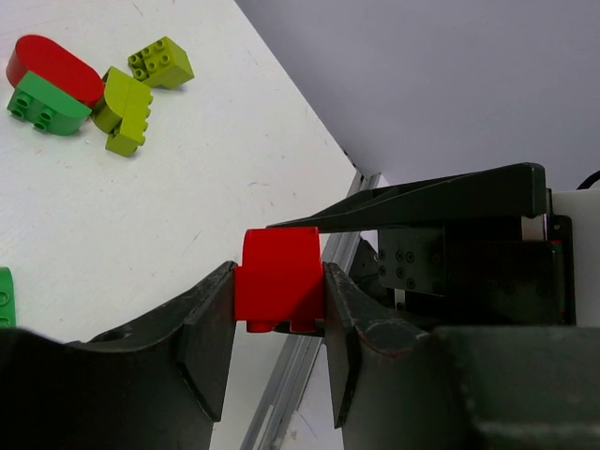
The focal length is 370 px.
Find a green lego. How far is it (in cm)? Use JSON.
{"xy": [38, 102], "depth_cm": 27.0}
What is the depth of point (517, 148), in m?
0.61
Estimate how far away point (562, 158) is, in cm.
59.4
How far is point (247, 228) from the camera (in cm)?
42.8
